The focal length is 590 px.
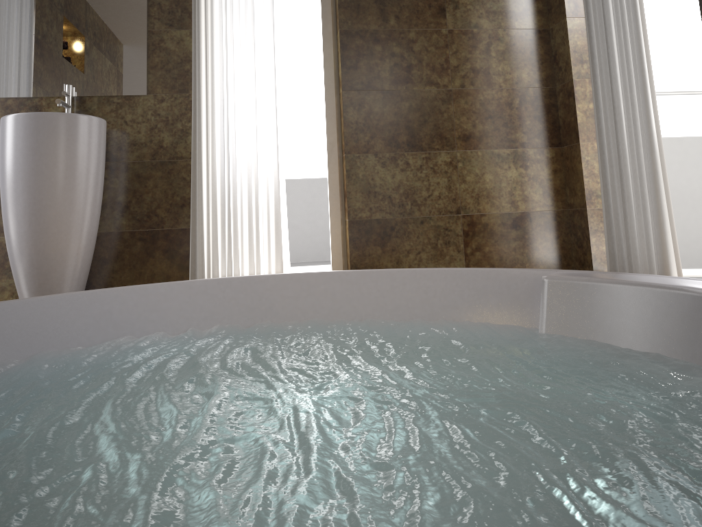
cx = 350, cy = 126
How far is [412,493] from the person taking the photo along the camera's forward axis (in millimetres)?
620

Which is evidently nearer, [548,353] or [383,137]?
[548,353]

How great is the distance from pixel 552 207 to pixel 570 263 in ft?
1.07

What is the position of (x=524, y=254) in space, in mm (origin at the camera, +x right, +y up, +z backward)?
(970, -709, -3308)

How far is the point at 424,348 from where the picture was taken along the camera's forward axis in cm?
131

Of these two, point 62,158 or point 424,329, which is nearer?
point 424,329

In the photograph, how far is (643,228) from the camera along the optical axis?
2628mm

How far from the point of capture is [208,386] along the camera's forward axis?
1.06 m

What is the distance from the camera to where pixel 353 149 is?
327cm

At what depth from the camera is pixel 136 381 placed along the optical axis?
1.13 meters

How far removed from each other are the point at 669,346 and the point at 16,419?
1.16 meters

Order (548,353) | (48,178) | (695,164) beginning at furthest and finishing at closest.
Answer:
(695,164), (48,178), (548,353)

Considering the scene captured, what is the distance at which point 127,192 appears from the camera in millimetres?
3075

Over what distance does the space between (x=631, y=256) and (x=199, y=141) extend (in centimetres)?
218

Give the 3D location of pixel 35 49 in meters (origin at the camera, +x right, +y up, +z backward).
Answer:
(-1.66, 0.41, -3.12)

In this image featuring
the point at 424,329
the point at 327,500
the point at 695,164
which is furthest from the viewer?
the point at 695,164

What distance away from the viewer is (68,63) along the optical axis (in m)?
3.13

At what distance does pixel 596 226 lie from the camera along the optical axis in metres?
3.18

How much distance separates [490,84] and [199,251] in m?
1.86

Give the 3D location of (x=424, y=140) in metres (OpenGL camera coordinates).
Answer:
(0.41, -0.07, -3.33)

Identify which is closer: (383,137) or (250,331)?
(250,331)

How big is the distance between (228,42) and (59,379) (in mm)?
2311

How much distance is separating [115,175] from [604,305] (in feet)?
8.26
